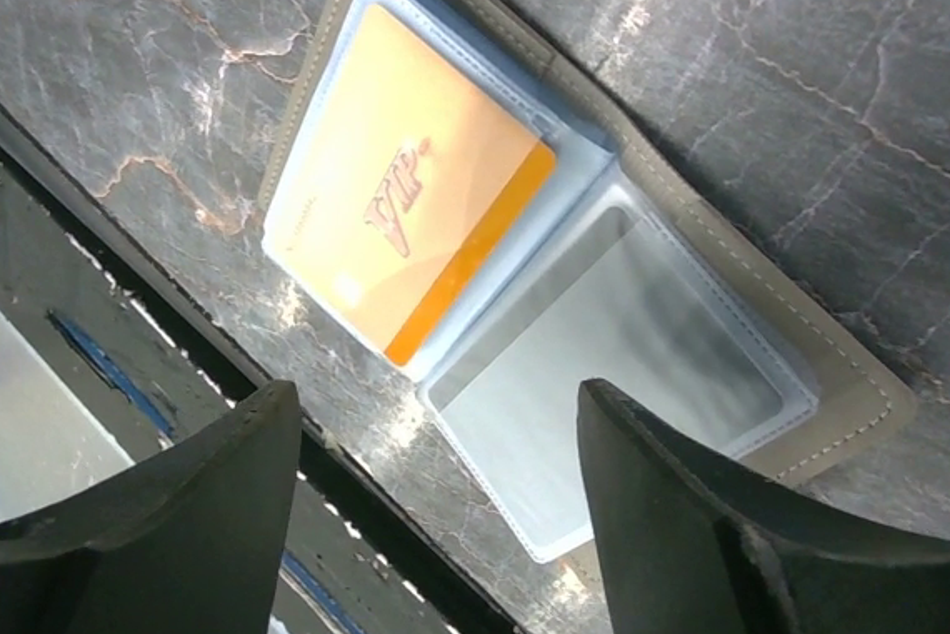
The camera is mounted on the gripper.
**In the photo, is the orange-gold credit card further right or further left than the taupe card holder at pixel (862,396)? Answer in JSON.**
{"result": "left"}

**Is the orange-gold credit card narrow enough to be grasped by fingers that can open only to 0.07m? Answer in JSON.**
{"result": true}

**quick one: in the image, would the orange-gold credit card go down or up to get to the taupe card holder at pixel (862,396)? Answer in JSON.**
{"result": "down"}

